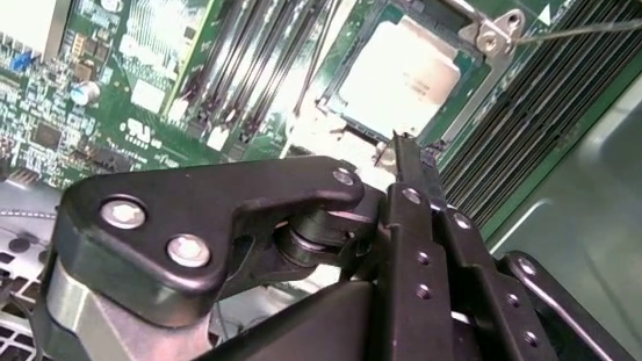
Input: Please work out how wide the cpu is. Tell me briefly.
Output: 42 mm, roughly.
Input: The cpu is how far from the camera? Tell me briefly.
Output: 198 mm from the camera.
